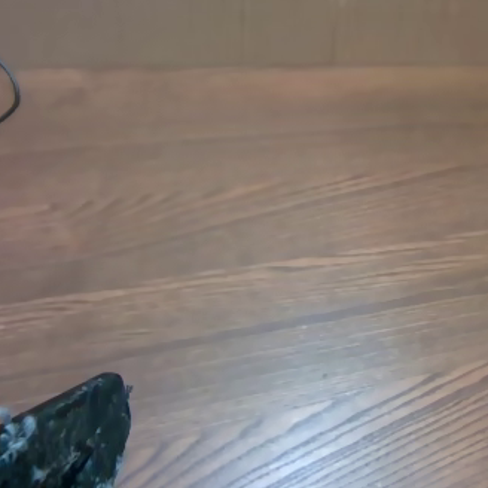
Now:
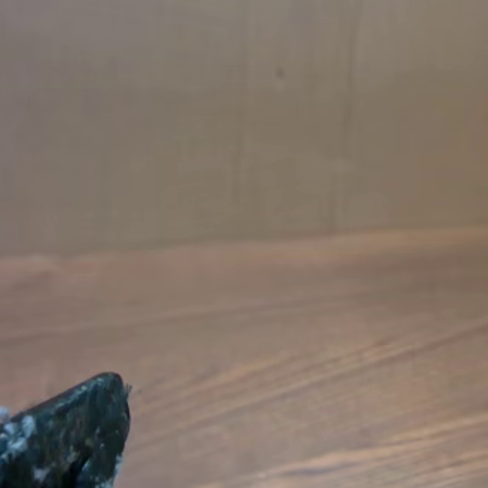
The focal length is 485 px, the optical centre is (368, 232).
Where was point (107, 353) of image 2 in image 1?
[139, 166]
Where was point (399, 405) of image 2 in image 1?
[359, 228]
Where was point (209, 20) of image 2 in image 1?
out of view
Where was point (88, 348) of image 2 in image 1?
[123, 161]
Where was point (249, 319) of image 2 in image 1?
[250, 146]
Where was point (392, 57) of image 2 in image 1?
out of view
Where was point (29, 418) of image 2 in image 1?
on the gripper
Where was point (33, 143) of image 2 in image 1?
out of view
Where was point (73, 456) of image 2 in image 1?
on the gripper
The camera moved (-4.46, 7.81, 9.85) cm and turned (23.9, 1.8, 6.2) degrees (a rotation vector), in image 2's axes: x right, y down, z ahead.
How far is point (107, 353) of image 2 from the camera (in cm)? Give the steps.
Match in image 1: (139, 166)
Lens distortion: small
Corrected for the turn = (139, 166) rotated by (-23.9, -1.8, -6.2) degrees = (115, 401)
Disparity in y = 401 - 353 = 48 px
Pixels from centre = 401 - 232 = 169 px
Depth = (focal length * move down - pixels from centre * move ahead) / disparity = (485 * 7.81 - 169 * 9.85) / 48 = (3787.85 - 1664.65) / 48 = 2123.2 / 48 = 44.2 cm
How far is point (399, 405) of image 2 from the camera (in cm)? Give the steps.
Match in image 1: (359, 228)
Lens distortion: small
Corrected for the turn = (359, 228) rotated by (-23.9, -1.8, -6.2) degrees = (353, 444)
Disparity in x = 353 - 399 = -46 px
Pixels from centre = 353 - 368 = -15 px
Depth = (focal length * move right - pixels from centre * move ahead) / disparity = (485 * (-4.46) - (-15) * 9.85) / (-46) = (-2163.1 - (-147.75)) / (-46) = -2015.35 / (-46) = 43.8 cm
